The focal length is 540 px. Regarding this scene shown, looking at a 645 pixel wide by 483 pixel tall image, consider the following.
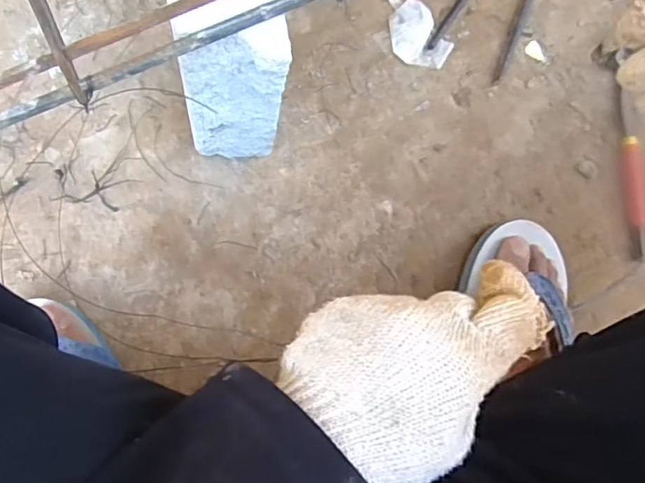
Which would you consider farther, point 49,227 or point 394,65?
point 394,65

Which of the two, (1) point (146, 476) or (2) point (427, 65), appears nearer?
(1) point (146, 476)

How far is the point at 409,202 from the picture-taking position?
573 mm

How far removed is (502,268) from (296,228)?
0.939ft

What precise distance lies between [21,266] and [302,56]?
0.364 meters

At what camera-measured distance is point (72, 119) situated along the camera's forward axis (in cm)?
50.4

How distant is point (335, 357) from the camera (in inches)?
9.66

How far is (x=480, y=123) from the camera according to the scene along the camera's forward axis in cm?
59.4

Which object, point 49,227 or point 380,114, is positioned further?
point 380,114

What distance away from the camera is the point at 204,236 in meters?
0.528

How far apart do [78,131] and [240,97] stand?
199 mm

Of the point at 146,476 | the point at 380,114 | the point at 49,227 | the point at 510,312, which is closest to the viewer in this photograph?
the point at 146,476

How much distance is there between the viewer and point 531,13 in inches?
23.93

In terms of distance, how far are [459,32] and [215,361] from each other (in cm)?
42.2

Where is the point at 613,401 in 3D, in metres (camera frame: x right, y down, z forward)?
(0.152, 0.086, 0.340)

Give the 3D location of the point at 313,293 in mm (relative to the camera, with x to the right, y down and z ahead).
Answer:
(-14, 50, 549)

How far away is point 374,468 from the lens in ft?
0.756

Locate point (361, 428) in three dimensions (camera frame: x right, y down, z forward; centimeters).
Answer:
(1.3, 7.5, 23.0)

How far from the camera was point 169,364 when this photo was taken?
0.519 m

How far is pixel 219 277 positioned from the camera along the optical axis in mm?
530

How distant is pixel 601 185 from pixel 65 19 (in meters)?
0.573

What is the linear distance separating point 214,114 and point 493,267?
264mm

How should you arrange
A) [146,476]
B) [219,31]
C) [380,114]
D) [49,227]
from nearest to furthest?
[146,476] → [219,31] → [49,227] → [380,114]
